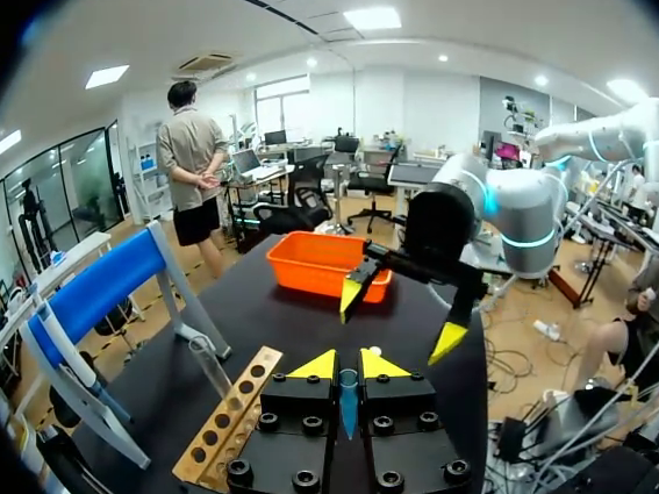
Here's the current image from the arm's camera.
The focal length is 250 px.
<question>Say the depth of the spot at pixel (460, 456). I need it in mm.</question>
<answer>The depth is 217mm.</answer>
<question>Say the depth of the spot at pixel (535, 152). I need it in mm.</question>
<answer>The depth is 1442mm.</answer>
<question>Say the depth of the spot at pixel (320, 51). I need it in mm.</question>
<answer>The depth is 3142mm.</answer>
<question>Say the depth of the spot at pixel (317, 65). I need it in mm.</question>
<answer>The depth is 3974mm.</answer>
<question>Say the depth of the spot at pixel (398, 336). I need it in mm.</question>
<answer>The depth is 450mm.</answer>
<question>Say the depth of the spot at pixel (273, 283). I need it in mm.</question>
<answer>The depth is 633mm.</answer>
